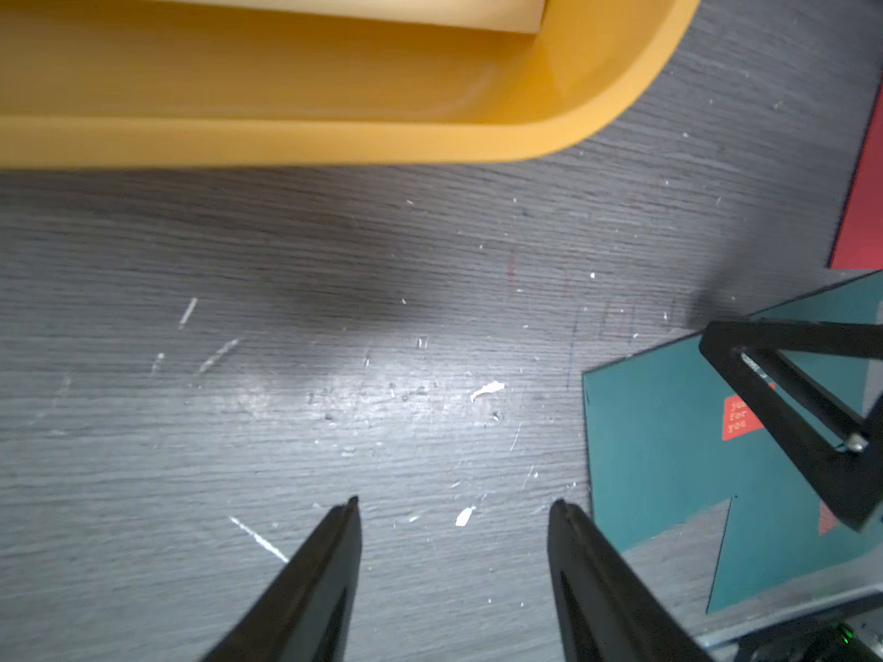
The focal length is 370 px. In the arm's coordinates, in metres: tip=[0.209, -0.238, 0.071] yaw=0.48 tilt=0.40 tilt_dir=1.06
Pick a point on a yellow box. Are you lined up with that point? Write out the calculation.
Yellow box: pixel (46, 86)
Where the gripper would land: (397, 418)
Error right in the image ≈ -0.088 m
Error up in the image ≈ 0.104 m
Image right, in the arm's axes = (cos(yaw), sin(yaw)) = (cos(0.48), sin(0.48)) = (0.887, 0.462)
Image up, in the arm's axes = (-sin(yaw), cos(yaw)) = (-0.462, 0.887)
Move = error right × image right + error up × image up = -0.088 × (0.887, 0.462) + 0.104 × (-0.462, 0.887) = (-0.126, 0.052) m
Goal = tip + move = (0.209, -0.238) + (-0.126, 0.052) = (0.083, -0.186) m
Distance to move = √((-0.126)² + 0.052²) = 0.136 m
Lined up (within 0.02 m)? 0.136 ≥ 0.02, so no
